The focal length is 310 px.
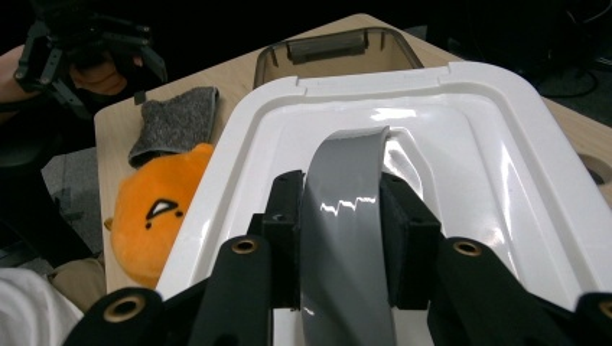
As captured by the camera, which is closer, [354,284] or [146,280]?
[354,284]

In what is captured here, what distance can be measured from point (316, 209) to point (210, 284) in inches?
1.36

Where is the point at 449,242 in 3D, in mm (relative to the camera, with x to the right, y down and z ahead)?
(32, 16, 69)

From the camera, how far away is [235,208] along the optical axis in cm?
15.0

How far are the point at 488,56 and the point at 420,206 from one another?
1.917 meters

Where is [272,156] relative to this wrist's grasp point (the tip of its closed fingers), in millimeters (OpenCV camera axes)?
(-27, -15, 56)

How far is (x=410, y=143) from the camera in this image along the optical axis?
15.3 centimetres

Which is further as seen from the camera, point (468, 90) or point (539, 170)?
point (468, 90)

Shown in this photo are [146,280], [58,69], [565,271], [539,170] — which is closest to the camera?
[565,271]

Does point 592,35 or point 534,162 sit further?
point 592,35

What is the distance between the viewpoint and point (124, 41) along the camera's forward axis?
360 mm

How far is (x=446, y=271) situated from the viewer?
0.062 m

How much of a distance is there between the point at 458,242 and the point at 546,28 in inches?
70.96

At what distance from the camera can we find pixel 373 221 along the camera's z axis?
78 mm

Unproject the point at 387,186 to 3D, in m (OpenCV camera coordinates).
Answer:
(0.022, 0.004, 0.084)

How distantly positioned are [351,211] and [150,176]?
10.15 inches

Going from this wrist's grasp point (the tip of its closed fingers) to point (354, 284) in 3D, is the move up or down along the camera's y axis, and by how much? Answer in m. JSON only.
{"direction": "down", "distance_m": 0.020}

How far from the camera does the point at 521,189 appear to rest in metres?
0.117

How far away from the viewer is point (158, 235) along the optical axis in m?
0.253

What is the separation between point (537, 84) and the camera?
1568 millimetres

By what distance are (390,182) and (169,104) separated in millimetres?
494

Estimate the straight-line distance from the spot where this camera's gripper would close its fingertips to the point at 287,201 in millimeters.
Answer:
35

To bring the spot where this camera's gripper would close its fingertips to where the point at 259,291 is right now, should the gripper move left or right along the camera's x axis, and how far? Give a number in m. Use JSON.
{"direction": "left", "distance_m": 0.017}

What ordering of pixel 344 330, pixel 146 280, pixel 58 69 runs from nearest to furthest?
pixel 344 330
pixel 146 280
pixel 58 69

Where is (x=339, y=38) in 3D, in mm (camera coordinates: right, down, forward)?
(41, -161, 374)

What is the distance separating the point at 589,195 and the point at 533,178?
2.0 cm

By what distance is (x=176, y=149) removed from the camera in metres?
0.421
